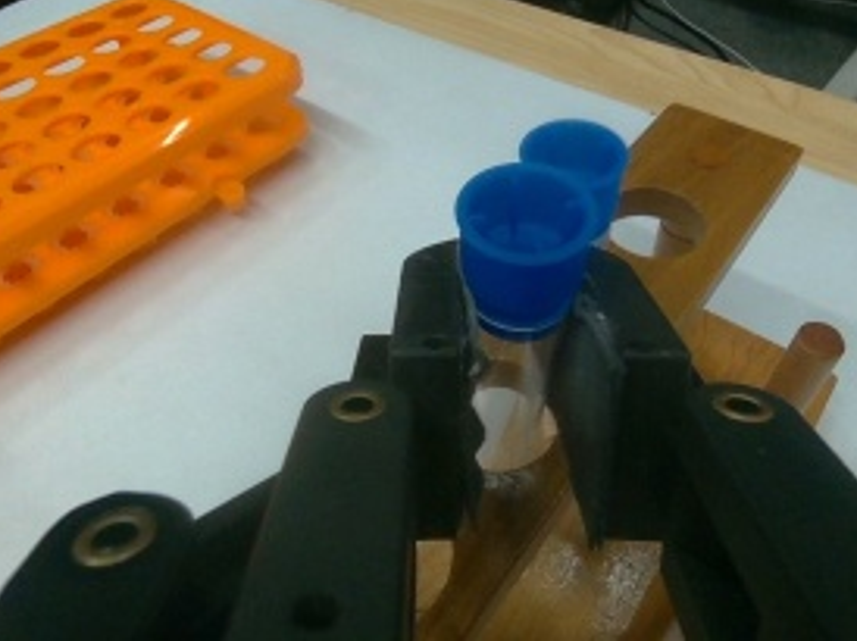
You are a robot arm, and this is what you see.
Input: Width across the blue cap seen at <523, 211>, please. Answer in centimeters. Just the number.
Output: 1.3
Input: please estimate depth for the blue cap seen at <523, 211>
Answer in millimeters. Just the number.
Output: 78
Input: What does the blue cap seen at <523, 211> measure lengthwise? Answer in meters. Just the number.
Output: 0.020
